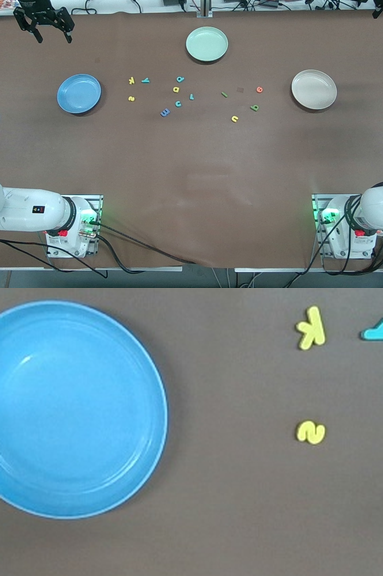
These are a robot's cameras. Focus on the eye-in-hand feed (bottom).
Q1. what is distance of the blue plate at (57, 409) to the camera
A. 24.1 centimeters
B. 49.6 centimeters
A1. B

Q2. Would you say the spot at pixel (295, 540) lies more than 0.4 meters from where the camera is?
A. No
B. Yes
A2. B

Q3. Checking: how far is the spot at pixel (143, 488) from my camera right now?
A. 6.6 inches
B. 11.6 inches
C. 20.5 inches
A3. C

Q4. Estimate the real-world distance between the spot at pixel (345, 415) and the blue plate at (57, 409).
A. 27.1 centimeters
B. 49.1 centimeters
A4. A

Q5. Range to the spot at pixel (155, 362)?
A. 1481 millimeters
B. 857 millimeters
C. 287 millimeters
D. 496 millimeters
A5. D

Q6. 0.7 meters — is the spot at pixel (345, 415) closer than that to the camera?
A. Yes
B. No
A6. A

